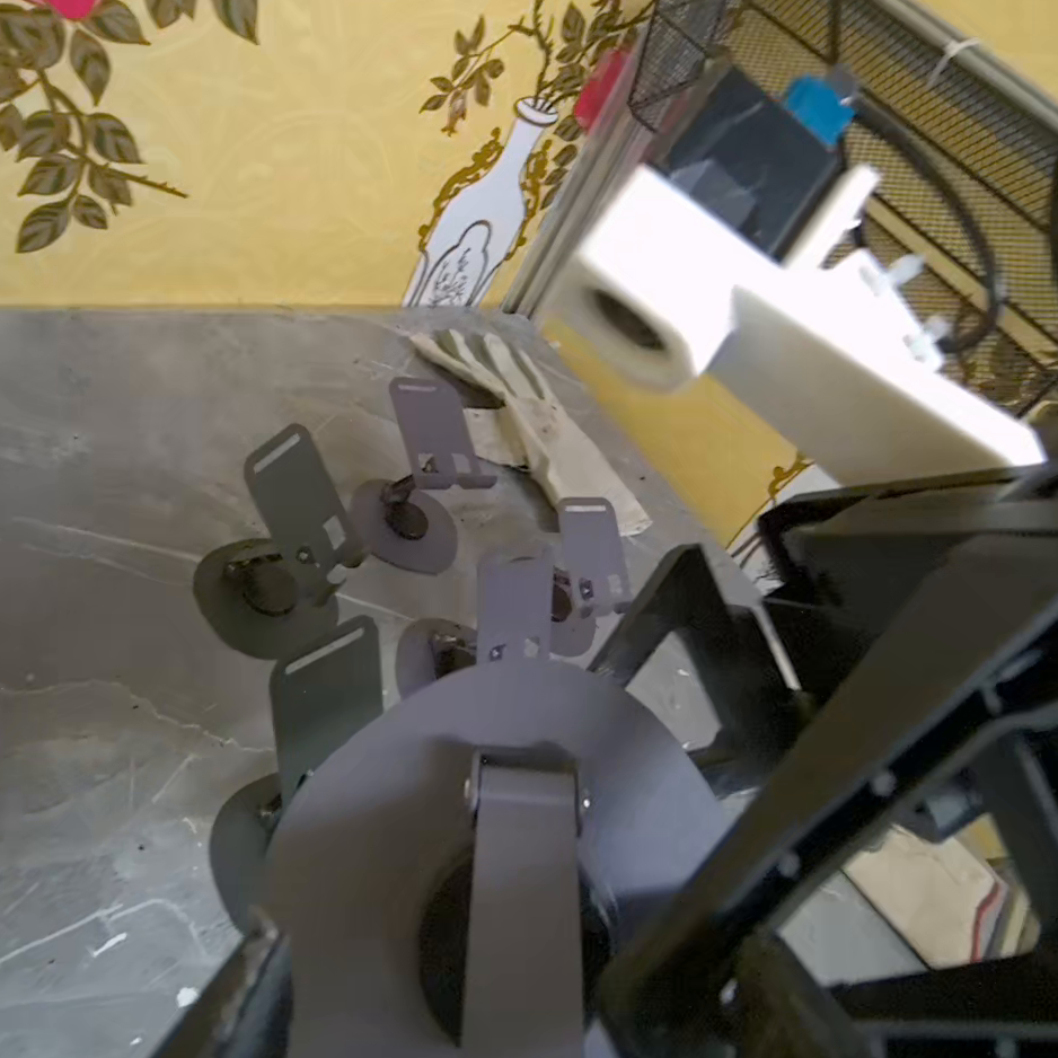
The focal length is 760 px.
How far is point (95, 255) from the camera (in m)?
0.55
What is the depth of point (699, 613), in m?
0.18
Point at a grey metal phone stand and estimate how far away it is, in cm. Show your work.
Location: (261, 584)
Opposite edges: (239, 651), (325, 466)
Size in pixels = sqrt((325 - 239)^2 + (651 - 466)^2) = 204 px
Real size: about 11.1 cm
Distance from the camera = focal length * real size / size in pixels = 760 * 11.1 / 204 = 41.4 cm
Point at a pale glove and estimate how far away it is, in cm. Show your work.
Location: (570, 467)
Opposite edges: (452, 331), (633, 535)
Size in pixels = sqrt((633 - 452)^2 + (535 - 331)^2) = 273 px
Real size: about 26.2 cm
Distance from the camera = focal length * real size / size in pixels = 760 * 26.2 / 273 = 72.9 cm
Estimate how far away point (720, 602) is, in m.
0.18
